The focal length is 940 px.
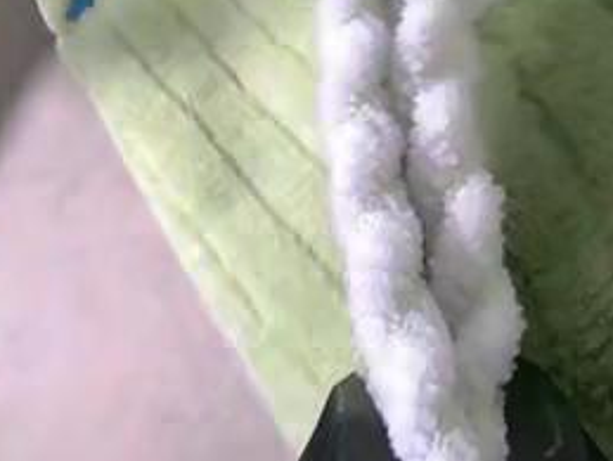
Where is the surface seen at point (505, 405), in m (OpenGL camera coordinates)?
(0.015, -0.013, -0.070)

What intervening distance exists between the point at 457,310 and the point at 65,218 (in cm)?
19.3

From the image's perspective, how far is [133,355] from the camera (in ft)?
0.681

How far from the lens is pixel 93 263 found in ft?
0.761

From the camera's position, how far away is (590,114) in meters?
0.089

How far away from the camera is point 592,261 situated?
0.089m

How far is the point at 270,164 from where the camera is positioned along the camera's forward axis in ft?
0.476

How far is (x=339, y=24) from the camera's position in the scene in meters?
0.092

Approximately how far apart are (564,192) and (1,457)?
191 mm

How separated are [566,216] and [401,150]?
0.018m

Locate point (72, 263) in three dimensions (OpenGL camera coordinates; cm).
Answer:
(-5.9, -0.9, -24.0)

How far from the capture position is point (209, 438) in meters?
0.178

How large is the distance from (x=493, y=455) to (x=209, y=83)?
0.374ft

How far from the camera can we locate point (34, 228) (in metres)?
0.261

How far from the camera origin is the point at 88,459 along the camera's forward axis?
0.210m

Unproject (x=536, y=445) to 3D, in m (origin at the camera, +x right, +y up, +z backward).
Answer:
(0.017, -0.016, -0.068)

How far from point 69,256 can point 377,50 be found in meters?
0.169
